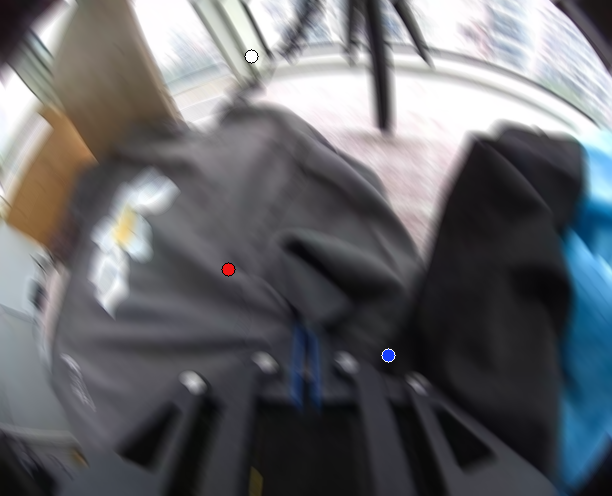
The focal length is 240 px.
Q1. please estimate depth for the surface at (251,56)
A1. Around 10.8 in

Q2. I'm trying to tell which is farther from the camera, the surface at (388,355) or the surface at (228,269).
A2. The surface at (228,269)

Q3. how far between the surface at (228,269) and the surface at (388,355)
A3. Around 5.1 in

